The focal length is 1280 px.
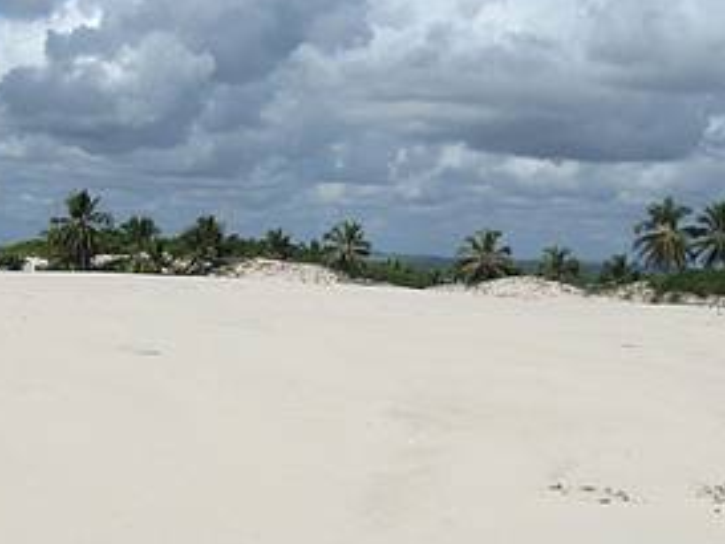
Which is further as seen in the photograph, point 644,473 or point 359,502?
point 644,473

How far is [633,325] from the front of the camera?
109 feet

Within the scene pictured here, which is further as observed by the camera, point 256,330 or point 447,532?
point 256,330

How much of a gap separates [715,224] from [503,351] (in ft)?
202

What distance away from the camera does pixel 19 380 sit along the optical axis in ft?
56.8

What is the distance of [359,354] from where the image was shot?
22.9 metres

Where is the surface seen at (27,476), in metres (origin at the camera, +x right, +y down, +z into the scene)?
(-3.44, 2.11, 12.83)

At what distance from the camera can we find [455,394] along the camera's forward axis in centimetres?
1960

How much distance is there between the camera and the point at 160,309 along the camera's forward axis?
29282 millimetres

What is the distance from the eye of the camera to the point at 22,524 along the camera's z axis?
11.3 metres

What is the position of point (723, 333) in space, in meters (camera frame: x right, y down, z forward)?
(8.48, 1.48, 31.89)

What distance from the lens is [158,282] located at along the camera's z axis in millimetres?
39616

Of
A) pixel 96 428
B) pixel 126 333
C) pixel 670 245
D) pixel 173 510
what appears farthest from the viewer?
pixel 670 245

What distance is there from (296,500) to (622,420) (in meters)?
6.93

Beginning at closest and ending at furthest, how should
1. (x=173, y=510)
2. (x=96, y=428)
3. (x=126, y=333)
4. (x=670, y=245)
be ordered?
(x=173, y=510) → (x=96, y=428) → (x=126, y=333) → (x=670, y=245)

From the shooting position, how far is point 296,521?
12.3 meters

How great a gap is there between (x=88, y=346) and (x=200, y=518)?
379 inches

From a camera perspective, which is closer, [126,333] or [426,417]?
[426,417]

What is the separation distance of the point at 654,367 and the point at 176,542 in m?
14.4

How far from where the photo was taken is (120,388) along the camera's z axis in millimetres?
17557

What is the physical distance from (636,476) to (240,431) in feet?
15.4

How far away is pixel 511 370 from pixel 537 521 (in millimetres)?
9231

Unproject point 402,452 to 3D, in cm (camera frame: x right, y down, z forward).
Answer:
(48, 218, 1558)
